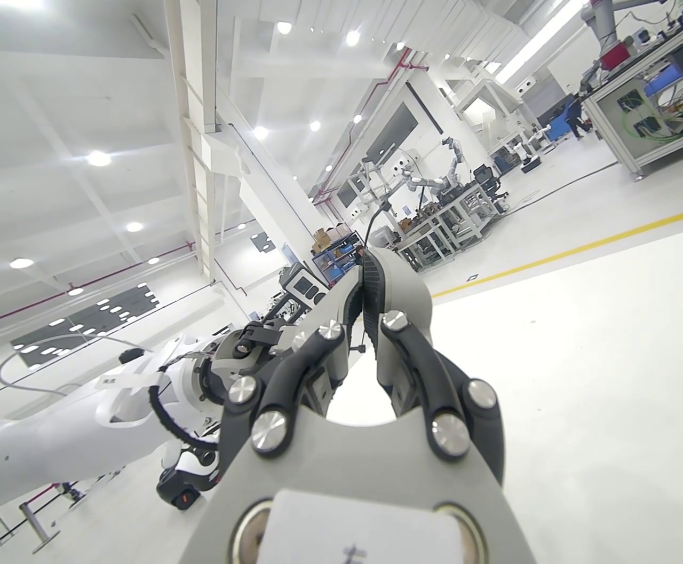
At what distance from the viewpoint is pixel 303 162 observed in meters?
6.993

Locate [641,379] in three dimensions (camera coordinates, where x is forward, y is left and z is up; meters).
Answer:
(0.245, -0.290, -0.119)

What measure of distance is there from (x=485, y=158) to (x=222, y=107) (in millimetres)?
5833

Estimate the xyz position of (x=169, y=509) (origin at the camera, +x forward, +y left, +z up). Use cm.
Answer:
(217.5, 177.2, -225.4)

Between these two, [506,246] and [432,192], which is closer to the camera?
[506,246]

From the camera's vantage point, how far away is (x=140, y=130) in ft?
14.262

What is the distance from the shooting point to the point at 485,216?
4051 mm

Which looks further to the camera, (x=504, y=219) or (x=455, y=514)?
(x=504, y=219)

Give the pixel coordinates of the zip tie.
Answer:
(385, 205)

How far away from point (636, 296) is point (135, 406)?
25.56 inches

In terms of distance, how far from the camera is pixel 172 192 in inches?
227.90

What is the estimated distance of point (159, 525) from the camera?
2021 mm

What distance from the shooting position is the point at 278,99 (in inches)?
209.85

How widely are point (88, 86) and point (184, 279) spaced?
16.254ft

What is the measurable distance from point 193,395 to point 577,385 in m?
0.423

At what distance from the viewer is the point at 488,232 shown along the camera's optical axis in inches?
153.30

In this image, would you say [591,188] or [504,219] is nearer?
[591,188]

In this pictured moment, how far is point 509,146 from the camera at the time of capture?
5591mm
